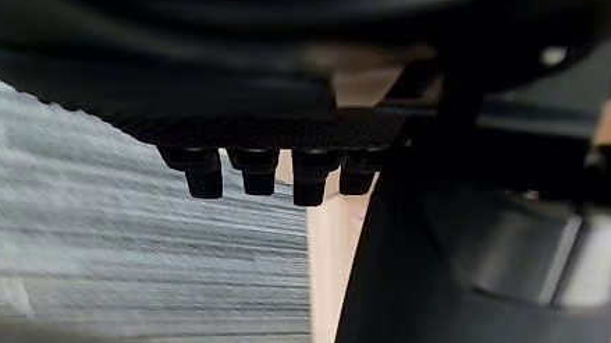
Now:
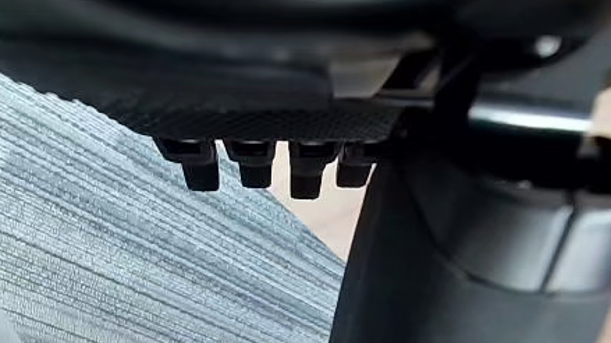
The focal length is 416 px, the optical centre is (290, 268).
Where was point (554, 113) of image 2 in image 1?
moved
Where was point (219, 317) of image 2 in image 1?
[179, 274]
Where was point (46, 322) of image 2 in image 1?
hidden
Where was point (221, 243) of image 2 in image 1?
[153, 204]
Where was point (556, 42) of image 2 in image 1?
on the gripper
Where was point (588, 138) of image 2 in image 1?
on the gripper
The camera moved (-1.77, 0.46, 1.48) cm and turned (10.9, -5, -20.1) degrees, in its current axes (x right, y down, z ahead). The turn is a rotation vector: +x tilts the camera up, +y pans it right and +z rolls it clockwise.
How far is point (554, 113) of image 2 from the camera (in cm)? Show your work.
In image 1: it moved, so can't triangulate
Depth by eye ~ 4.9 cm
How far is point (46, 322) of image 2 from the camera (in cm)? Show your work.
In image 1: hidden, so can't triangulate
Depth by eye ~ 39.9 cm
